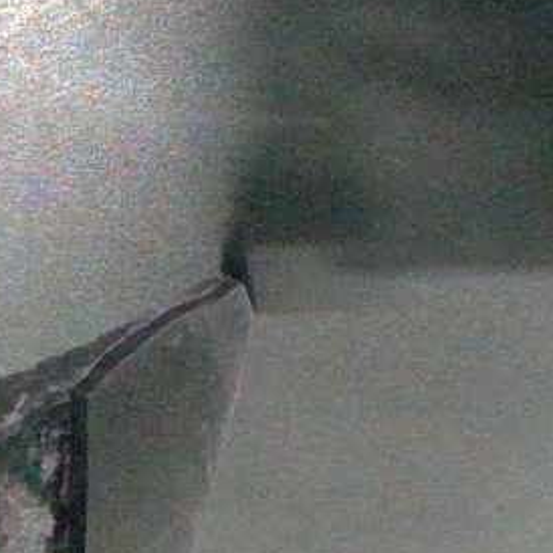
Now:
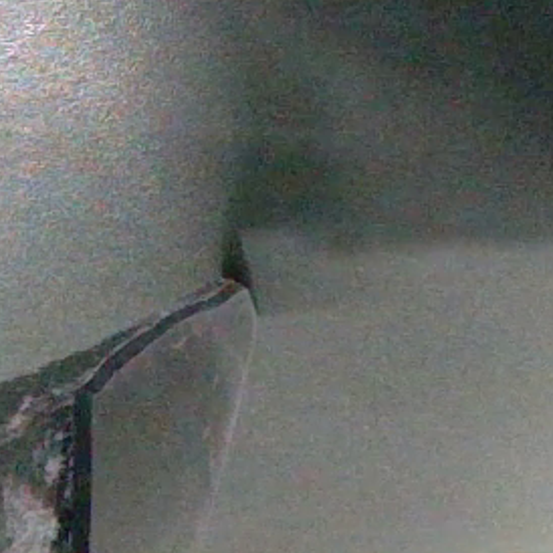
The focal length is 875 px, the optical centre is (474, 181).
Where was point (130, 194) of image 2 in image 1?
[121, 187]
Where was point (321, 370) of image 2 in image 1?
[321, 371]
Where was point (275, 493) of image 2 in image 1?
[283, 501]
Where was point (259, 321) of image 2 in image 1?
[257, 320]
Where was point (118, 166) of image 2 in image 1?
[108, 158]
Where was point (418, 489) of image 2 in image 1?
[428, 499]
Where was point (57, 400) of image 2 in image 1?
on the gripper
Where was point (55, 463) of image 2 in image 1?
on the gripper
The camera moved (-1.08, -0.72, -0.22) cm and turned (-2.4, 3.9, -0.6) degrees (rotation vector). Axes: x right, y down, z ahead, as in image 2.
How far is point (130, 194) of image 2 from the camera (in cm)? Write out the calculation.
In image 1: (121, 187)
Lens distortion: small
Corrected for the turn = (121, 187) rotated by (2.4, -3.9, 0.6) degrees = (50, 146)
Disparity in x = 50 - 130 = -80 px
Pixels from centre = 50 - 474 = -424 px
Depth = (focal length * move right - pixels from centre * move ahead) / disparity = (875 * (-1.08) - (-424) * (-0.22)) / (-80) = (-945 - 93.28) / (-80) = -1038.28 / (-80) = 13.0 cm
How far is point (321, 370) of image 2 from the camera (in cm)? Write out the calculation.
In image 1: (321, 371)
Lens distortion: small
Corrected for the turn = (321, 371) rotated by (2.4, -3.9, 0.6) degrees = (258, 333)
Disparity in x = 258 - 321 = -63 px
Pixels from centre = 258 - 474 = -216 px
Depth = (focal length * move right - pixels from centre * move ahead) / disparity = (875 * (-1.08) - (-216) * (-0.22)) / (-63) = (-945 - 47.52) / (-63) = -992.52 / (-63) = 15.8 cm
